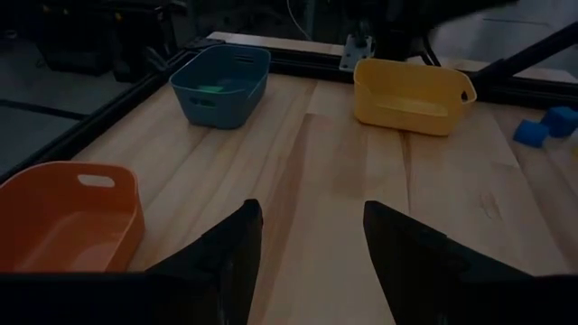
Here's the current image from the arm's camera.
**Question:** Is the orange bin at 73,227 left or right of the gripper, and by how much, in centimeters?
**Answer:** 20.6 centimeters to the left

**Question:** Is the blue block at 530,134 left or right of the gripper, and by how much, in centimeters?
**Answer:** 30.4 centimeters to the right

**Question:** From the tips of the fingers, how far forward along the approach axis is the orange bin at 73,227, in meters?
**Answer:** around 0.128 meters

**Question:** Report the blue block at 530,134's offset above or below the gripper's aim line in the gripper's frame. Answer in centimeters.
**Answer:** 3.7 centimeters down

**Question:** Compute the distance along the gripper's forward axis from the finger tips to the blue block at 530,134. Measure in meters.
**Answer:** around 0.277 meters

